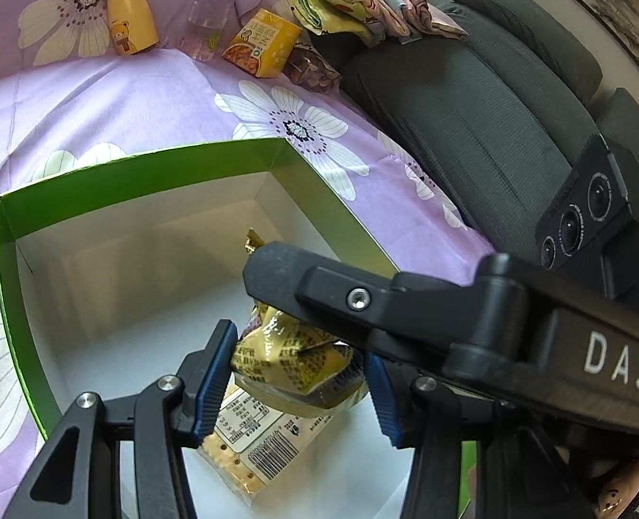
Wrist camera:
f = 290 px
Question: Does the camera see the dark nut bag at (314, 69) from a shorter distance than the yellow carton at (262, 41)?
Answer: No

Question: Between the green box at (143, 183) and the grey sofa at (466, 100), how far is it? Use centimetres. Just the number.
Answer: 66.0

Question: Depth comparison between the grey sofa at (466, 100) and the gold snack bag at (295, 362): which is farther?
Answer: grey sofa

Question: Please report the distance between the lens and point (260, 347). Use centimetres. Just the number.
Answer: 9.4

